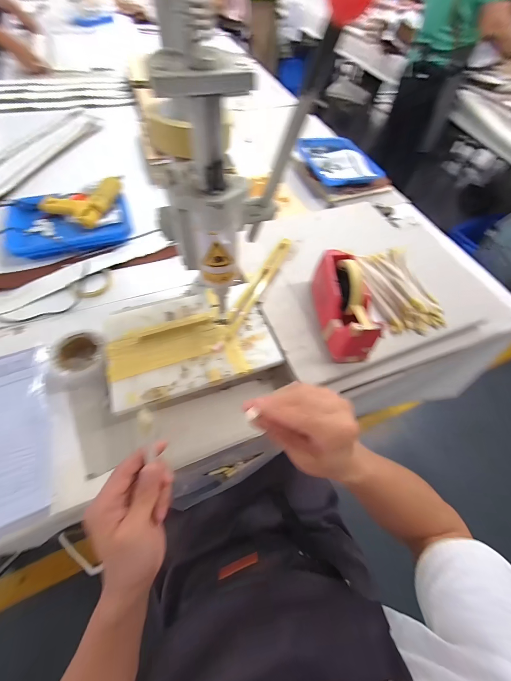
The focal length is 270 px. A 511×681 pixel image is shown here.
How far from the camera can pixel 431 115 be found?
138.9cm

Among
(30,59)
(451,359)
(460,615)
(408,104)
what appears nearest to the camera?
(460,615)

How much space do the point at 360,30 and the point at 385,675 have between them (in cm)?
270.7

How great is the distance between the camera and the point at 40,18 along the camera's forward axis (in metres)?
1.394

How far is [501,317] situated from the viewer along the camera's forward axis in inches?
23.69

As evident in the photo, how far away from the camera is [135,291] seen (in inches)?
25.21

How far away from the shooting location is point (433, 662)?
202mm

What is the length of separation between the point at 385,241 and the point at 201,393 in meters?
0.594

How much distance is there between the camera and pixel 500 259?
1227 mm

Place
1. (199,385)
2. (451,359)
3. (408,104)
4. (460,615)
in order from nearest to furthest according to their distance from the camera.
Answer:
(460,615) < (199,385) < (451,359) < (408,104)

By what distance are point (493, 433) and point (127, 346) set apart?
1994 millimetres

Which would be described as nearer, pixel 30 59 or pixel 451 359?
pixel 451 359

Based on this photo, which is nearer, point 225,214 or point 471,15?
point 225,214

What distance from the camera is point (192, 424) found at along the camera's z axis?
0.495 m

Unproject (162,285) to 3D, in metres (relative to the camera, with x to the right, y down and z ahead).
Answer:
(-0.229, -0.135, 0.659)

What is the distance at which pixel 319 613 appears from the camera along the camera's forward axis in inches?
10.92

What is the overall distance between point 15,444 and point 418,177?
221.6 centimetres

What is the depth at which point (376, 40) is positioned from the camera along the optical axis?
63.71 inches

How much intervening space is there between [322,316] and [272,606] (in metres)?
0.417

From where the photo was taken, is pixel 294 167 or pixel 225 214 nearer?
pixel 225 214

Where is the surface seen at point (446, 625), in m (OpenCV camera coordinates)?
(0.163, 0.243, 0.227)

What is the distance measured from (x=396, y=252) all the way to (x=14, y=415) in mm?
832

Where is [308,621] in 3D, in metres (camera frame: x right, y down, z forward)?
(0.053, 0.284, 0.270)
